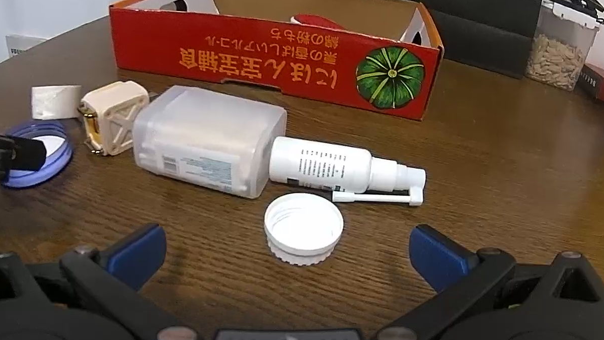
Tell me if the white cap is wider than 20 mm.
Yes
